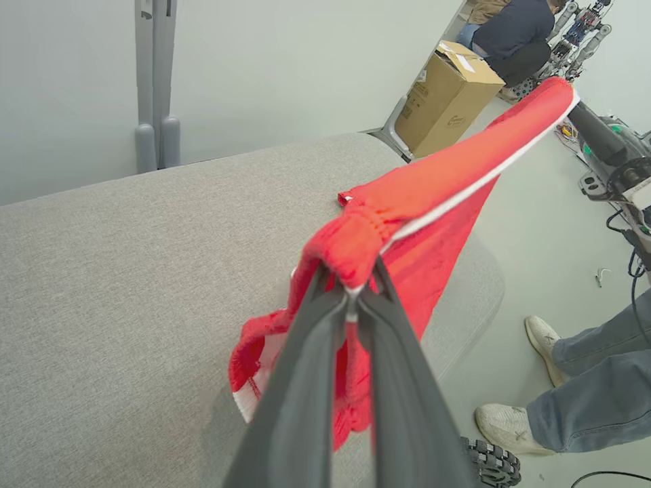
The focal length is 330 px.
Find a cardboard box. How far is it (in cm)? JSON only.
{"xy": [447, 102], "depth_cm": 119.3}
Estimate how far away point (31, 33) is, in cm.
43.5
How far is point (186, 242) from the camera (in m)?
0.40
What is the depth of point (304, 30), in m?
0.76
